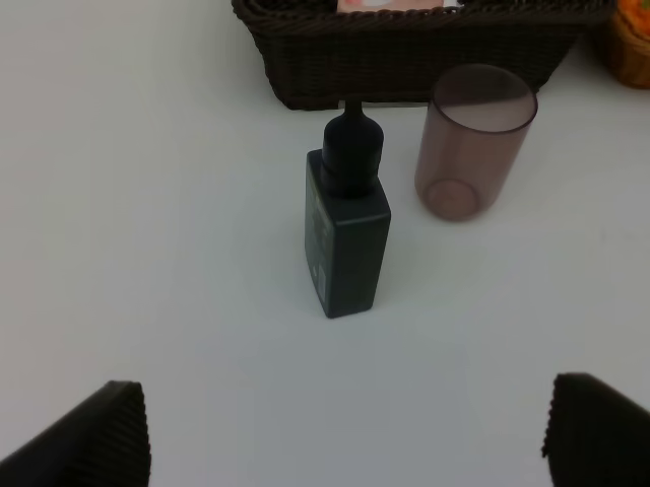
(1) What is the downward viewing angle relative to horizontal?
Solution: around 53 deg
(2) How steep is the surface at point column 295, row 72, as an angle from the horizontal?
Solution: around 77 deg
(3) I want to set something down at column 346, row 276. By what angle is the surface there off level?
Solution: around 89 deg
